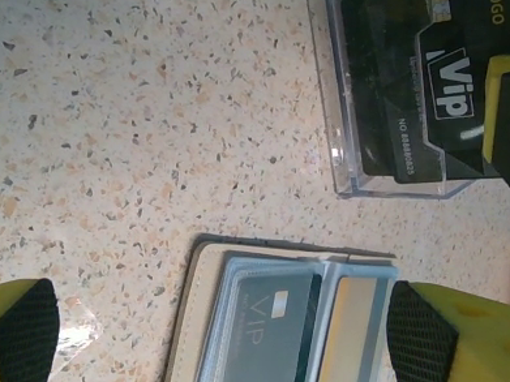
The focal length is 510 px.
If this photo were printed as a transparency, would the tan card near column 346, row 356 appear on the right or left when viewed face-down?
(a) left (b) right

(a) left

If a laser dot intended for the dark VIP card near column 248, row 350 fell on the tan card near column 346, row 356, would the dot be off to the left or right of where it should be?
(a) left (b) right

(b) right

